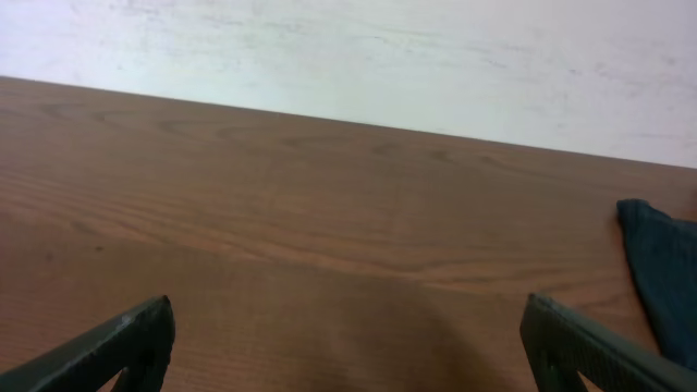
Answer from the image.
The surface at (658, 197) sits 0.497 m from the camera.
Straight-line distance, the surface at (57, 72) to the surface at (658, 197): 0.996 m.
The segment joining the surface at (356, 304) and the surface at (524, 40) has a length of 0.452 m.
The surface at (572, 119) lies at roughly 0.558 m from the camera.
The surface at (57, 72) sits 0.627 m from the camera.
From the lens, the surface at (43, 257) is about 0.311 m away.
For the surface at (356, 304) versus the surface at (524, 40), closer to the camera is the surface at (356, 304).
